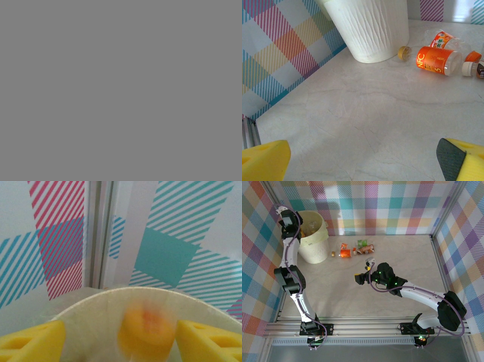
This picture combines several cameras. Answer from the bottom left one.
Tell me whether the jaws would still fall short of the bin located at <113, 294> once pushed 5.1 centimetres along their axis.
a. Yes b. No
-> a.
